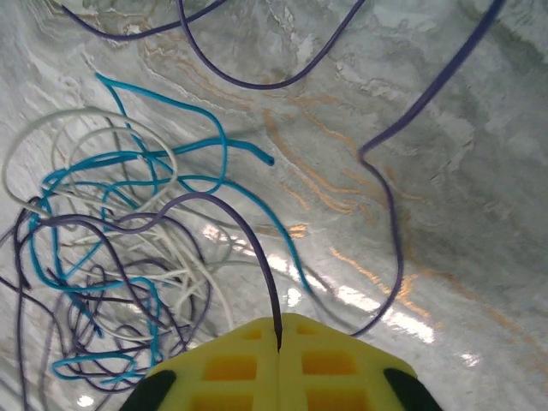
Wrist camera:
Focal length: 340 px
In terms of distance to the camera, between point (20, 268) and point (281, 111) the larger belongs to point (20, 268).
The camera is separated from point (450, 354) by 0.12 m.
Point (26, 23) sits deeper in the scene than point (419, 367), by 0.06 m.
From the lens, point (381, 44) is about 0.11 m away.
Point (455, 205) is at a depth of 0.11 m.
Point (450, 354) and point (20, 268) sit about 0.26 m from each other.
